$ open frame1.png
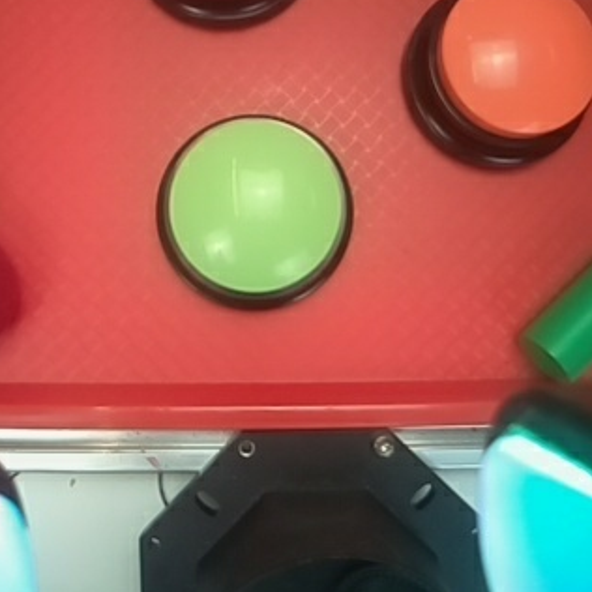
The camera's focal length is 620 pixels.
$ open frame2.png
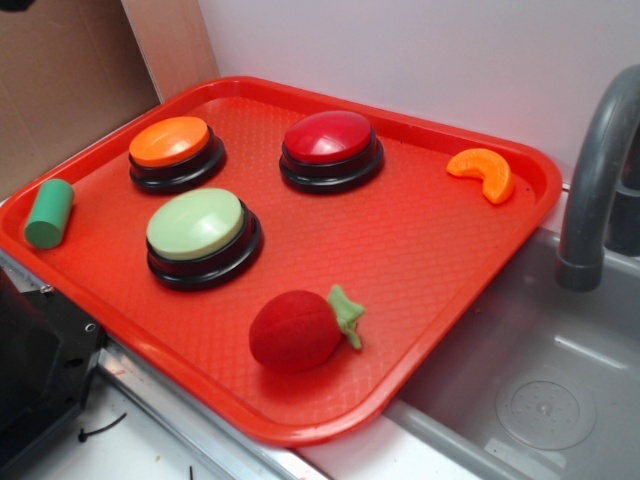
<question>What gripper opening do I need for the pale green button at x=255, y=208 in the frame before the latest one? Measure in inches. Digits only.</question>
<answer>3</answer>
